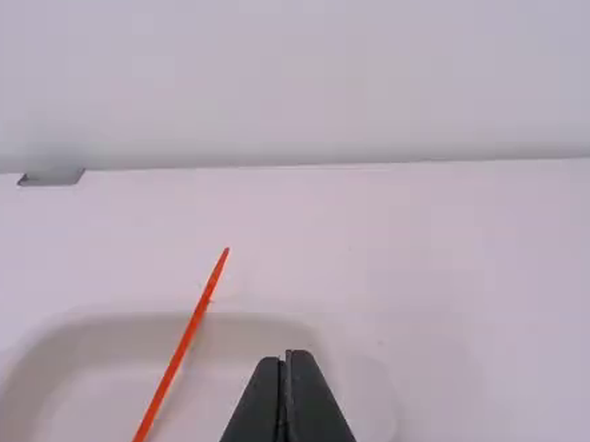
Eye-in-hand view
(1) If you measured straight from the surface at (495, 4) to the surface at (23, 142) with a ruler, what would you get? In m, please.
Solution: Straight line: 0.52 m.
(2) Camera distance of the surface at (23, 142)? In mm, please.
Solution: 568 mm.
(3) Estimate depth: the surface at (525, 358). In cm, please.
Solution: Roughly 35 cm.
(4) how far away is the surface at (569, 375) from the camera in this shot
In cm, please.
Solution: Approximately 34 cm.
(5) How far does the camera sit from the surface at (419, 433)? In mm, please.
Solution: Looks like 305 mm.
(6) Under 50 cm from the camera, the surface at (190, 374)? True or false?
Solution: true
